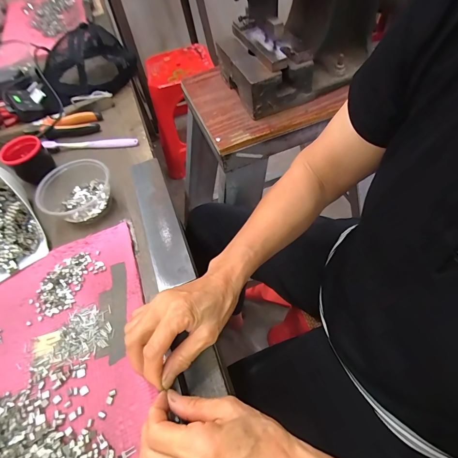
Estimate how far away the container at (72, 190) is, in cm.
44.8
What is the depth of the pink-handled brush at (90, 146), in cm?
54.6
